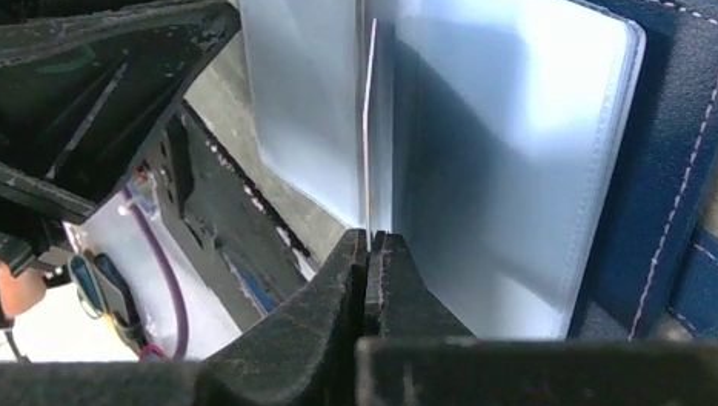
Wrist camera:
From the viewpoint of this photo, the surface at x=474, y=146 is 14.7 cm away.
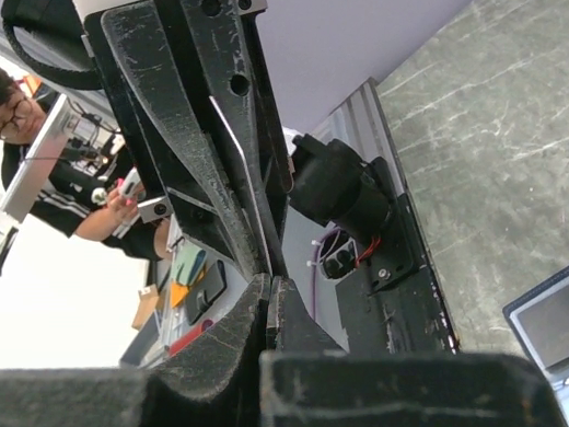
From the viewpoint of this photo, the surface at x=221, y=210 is 17.3 cm away.
